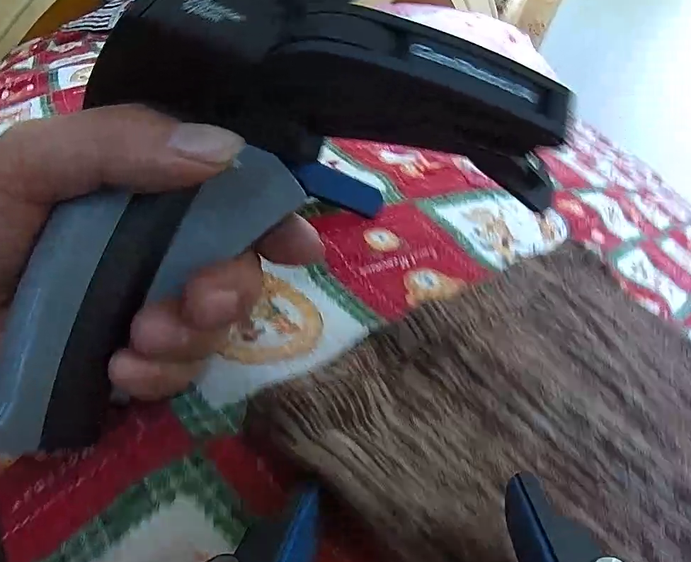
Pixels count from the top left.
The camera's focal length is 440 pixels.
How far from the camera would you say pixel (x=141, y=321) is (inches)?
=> 4.0 inches
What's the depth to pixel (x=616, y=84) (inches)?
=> 62.7 inches
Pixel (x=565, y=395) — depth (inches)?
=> 6.0 inches
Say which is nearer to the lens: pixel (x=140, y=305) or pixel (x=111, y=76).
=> pixel (x=111, y=76)
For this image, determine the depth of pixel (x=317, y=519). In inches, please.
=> 3.9 inches
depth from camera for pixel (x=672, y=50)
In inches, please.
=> 53.5 inches
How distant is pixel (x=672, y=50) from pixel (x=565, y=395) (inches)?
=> 84.0 inches
